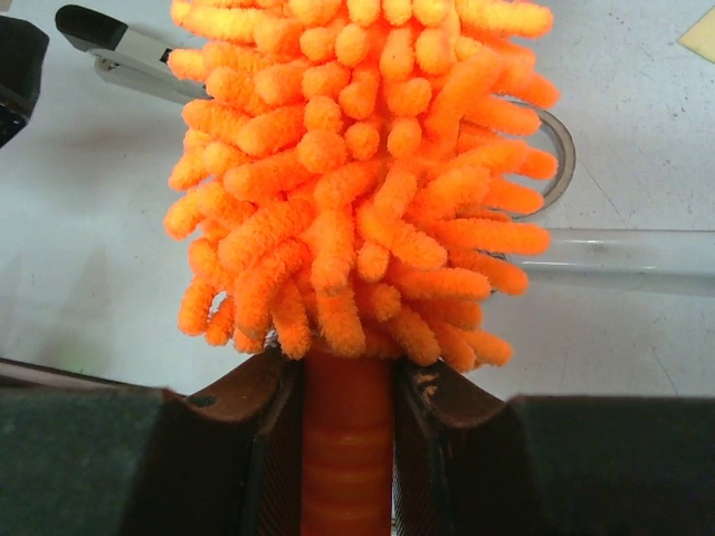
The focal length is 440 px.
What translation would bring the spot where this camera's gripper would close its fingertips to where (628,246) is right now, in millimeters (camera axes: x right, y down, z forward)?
(169, -34, 120)

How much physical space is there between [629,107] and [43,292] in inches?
18.68

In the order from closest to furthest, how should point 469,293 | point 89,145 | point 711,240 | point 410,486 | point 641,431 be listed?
1. point 641,431
2. point 410,486
3. point 469,293
4. point 711,240
5. point 89,145

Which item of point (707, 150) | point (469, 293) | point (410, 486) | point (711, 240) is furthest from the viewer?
point (707, 150)

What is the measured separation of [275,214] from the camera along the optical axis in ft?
0.301

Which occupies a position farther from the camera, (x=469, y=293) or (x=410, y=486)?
(x=469, y=293)

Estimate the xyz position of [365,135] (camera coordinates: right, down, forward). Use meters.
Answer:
(0.002, -0.028, 0.091)

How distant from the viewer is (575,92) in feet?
1.044

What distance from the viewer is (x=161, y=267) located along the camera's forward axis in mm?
348

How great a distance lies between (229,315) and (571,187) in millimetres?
274

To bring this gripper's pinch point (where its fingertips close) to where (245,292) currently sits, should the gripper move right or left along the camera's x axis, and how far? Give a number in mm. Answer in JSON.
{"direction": "left", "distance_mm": 21}

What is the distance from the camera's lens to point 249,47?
3.86 inches

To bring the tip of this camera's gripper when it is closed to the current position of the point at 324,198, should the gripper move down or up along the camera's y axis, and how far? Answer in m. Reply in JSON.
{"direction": "up", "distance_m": 0.033}

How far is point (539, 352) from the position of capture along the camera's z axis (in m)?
0.277

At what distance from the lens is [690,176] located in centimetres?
28.7

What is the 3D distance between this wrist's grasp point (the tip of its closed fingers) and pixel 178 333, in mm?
226

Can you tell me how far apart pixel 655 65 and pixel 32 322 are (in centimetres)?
51.6

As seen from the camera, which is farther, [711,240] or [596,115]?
[596,115]

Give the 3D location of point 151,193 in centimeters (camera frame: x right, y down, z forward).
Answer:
(-17.1, -6.6, 36.8)

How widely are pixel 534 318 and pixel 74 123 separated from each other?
43.0cm

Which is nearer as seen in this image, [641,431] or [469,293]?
[641,431]

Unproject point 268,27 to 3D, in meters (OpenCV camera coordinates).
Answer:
(-0.018, -0.051, 0.091)

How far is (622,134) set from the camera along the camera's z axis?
303 mm

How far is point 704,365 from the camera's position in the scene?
0.257 m

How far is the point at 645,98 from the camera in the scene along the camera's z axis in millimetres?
307

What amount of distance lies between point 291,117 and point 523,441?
0.078 meters

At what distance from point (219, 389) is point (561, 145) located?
299 mm
